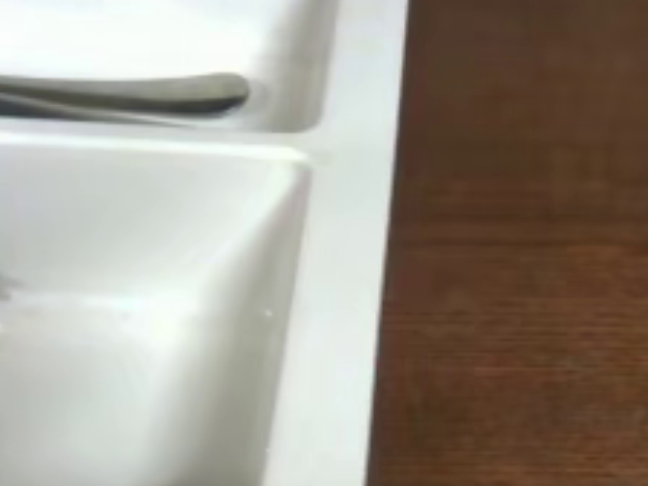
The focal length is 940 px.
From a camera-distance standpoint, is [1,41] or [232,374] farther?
[1,41]

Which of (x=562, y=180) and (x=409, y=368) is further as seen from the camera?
(x=562, y=180)

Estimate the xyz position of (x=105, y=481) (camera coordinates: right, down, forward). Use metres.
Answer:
(-0.048, 0.054, 0.215)

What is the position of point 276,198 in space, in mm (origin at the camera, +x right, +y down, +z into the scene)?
(-10, -10, 219)

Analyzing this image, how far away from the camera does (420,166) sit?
27.7cm

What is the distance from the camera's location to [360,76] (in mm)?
225

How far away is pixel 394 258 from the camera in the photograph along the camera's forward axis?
255mm

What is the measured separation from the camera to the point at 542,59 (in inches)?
12.06

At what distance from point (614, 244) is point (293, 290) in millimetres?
111

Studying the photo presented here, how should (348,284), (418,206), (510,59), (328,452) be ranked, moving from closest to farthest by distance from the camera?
(328,452) < (348,284) < (418,206) < (510,59)

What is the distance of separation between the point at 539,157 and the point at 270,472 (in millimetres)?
154

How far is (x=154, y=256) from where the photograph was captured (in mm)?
236

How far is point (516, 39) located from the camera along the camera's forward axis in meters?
0.313

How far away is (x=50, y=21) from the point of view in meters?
0.312

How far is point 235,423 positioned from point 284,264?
0.043 m

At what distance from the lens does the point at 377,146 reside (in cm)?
21.1

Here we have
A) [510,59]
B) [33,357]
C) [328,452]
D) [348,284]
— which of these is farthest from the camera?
[510,59]

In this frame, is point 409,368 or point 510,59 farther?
point 510,59

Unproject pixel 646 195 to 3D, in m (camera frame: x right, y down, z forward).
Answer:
(0.095, -0.014, 0.267)

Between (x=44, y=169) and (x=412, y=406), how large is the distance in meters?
0.100

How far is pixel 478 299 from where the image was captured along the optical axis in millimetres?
246

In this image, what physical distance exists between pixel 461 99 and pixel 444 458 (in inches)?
4.89

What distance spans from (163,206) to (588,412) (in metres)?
0.112
